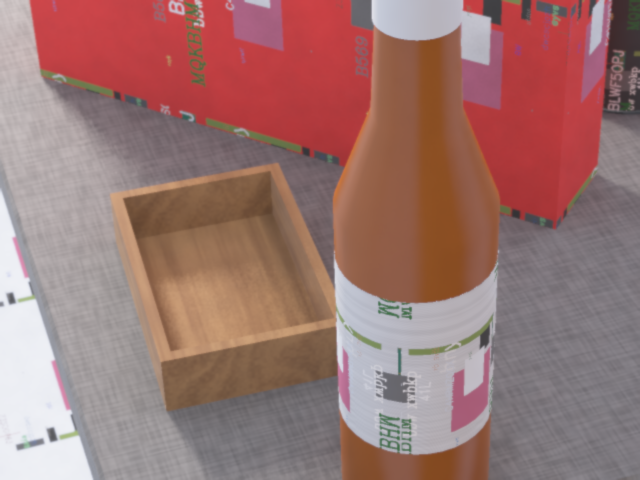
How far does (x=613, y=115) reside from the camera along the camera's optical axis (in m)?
0.90

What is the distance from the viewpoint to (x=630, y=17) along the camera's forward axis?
2.817ft

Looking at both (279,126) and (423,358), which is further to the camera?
(279,126)

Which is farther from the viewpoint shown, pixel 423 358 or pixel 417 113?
pixel 423 358

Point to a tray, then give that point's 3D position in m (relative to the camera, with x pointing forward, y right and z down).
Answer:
(226,285), at (0.793, -0.043, 0.021)

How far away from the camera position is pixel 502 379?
2.432 feet

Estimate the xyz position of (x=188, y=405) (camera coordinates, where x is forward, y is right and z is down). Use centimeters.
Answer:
(73.3, -5.6, 7.1)

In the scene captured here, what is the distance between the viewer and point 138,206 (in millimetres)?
811

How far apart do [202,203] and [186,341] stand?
0.09m

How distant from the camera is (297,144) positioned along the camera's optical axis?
0.88m

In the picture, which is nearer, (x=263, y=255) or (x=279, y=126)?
(x=263, y=255)

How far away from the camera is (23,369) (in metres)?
1.79

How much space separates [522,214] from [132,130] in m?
0.21

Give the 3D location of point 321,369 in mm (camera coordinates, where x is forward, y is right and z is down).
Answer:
(741, 1, 56)

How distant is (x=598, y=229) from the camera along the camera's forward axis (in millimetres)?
822

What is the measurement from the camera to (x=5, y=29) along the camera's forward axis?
3.239 feet

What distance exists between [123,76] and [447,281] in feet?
1.18

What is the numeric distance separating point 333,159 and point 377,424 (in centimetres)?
24.8
